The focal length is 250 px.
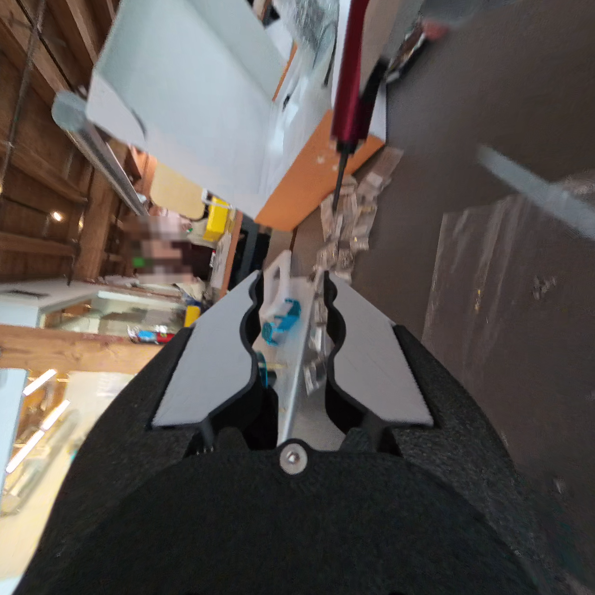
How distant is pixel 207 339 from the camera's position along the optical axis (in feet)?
0.285

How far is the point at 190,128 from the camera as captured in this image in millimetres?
419

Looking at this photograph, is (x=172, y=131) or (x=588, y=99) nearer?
(x=588, y=99)

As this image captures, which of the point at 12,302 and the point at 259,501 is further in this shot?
the point at 12,302

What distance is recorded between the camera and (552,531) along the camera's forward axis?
5.23 inches

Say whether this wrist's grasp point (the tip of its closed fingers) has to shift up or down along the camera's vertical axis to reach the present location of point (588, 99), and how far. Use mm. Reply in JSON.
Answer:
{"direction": "up", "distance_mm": 107}

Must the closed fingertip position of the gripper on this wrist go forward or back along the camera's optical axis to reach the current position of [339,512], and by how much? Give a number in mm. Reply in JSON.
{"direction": "back", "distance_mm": 108}

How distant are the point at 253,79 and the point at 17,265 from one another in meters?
5.975

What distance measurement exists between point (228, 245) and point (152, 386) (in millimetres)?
1258

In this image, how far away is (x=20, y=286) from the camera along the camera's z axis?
4.008 metres

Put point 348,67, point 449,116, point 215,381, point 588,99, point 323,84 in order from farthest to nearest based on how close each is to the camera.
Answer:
point 323,84 > point 449,116 > point 588,99 > point 348,67 > point 215,381

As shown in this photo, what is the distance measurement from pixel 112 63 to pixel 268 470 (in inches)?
18.26

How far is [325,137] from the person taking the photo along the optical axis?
1.033ft

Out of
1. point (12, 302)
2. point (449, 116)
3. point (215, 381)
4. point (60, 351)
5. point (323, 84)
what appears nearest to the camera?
point (215, 381)

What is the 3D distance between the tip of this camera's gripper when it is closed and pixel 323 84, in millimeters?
395

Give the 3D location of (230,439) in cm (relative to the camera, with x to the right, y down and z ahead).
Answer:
(-1.5, 3.3, 5.8)

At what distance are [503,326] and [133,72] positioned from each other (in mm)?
526

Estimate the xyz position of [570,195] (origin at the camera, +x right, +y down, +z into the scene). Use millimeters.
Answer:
(166, -62, 152)

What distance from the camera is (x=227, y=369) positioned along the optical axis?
0.249ft

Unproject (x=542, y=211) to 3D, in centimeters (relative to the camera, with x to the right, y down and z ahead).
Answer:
(15.9, -5.6, 16.3)

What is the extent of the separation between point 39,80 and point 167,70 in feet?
17.607

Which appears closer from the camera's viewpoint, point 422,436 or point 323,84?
point 422,436

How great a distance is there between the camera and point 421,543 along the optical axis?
0.135 feet

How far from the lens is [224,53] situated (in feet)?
1.625

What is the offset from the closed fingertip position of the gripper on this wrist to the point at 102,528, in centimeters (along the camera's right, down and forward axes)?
(-3.3, 5.4, -11.0)

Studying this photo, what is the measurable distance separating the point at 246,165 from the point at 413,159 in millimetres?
358

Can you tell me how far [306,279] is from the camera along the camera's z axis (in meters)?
0.435
